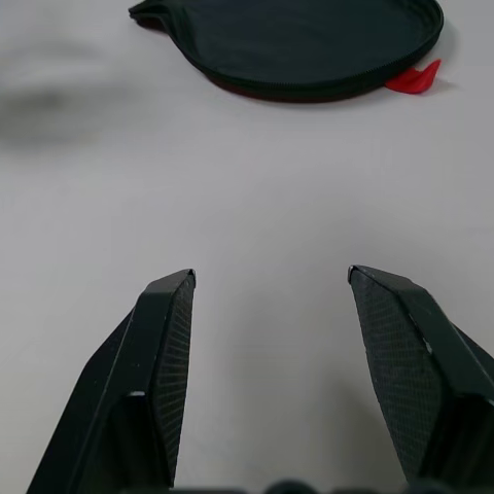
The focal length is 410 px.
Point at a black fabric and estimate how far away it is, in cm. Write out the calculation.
Position in the image: (289, 48)
Edges: (179, 48), (430, 48)
Size in pixels = 430 − 179 = 251 px
True size ≈ 17.0 cm
Distance = focal length × true size / size in pixels = 410 × 17.0 / 251 = 27.8 cm
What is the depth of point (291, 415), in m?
0.106
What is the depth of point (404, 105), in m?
0.240
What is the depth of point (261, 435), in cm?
10.5
